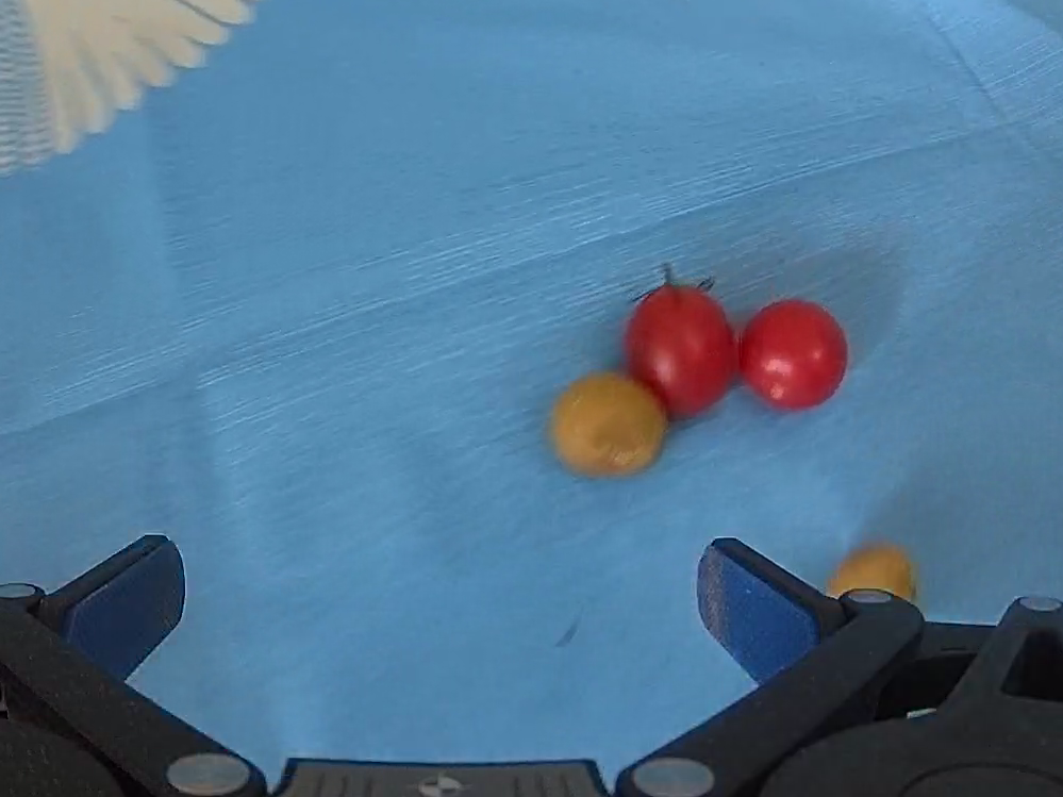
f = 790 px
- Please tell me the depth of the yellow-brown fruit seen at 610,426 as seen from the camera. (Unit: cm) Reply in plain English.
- I'd estimate 19 centimetres.
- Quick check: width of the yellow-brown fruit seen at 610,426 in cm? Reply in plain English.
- Approximately 3 centimetres.
